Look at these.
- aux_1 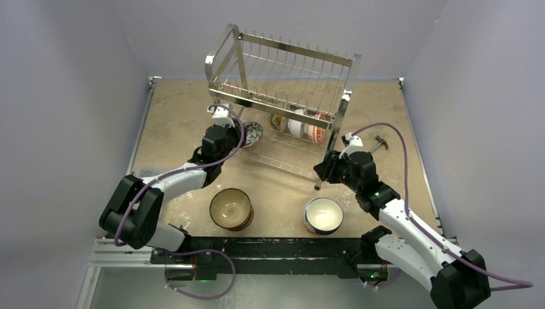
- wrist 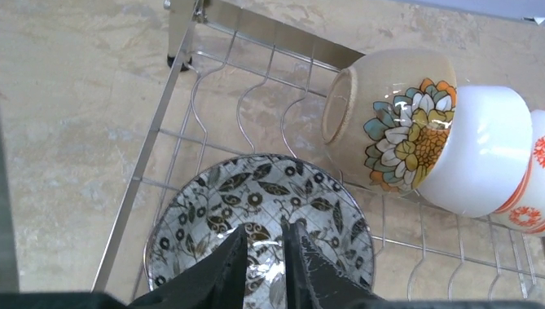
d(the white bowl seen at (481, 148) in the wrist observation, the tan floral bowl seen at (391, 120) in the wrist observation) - 7.4 cm
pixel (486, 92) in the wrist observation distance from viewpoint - 24.8 cm
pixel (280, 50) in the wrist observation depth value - 32.5 cm
